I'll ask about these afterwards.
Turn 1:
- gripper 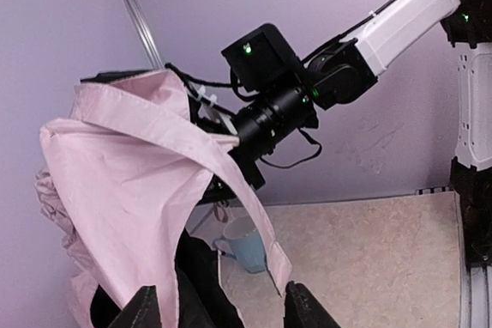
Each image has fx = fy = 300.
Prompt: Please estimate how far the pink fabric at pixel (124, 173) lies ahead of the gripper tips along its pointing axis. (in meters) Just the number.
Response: 0.093

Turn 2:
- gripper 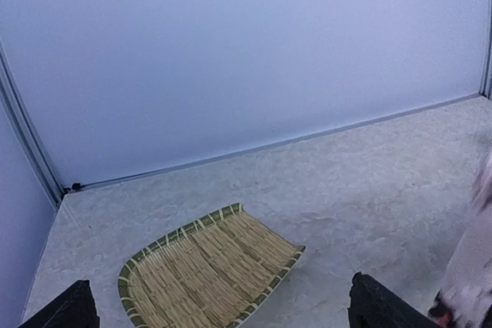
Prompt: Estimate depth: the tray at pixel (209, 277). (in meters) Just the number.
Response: 0.359

